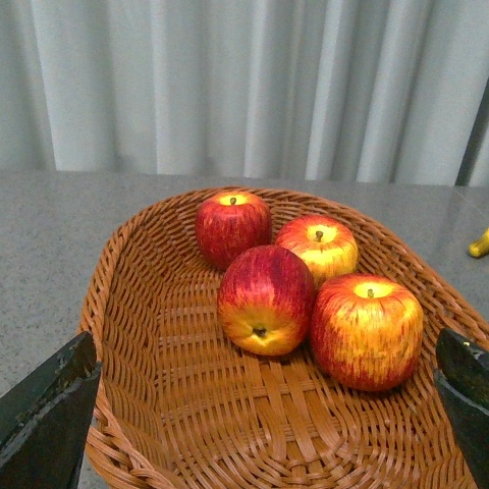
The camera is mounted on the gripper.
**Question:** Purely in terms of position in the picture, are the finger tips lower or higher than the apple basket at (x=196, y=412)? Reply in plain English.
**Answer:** In the picture, the finger tips appear higher than the apple basket at (x=196, y=412).

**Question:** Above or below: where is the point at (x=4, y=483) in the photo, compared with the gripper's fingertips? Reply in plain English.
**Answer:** In the photo, the point at (x=4, y=483) is below the gripper's fingertips.

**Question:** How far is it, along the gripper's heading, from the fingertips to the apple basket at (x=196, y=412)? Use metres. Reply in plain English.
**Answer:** Along the gripper's pointing direction, the apple basket at (x=196, y=412) lies ahead of the fingertips by 0.086 metres.

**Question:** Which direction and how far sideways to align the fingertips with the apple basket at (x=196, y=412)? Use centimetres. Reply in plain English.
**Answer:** To line the gripper up with the apple basket at (x=196, y=412), it needs to move 2.4 centimetres to the left.

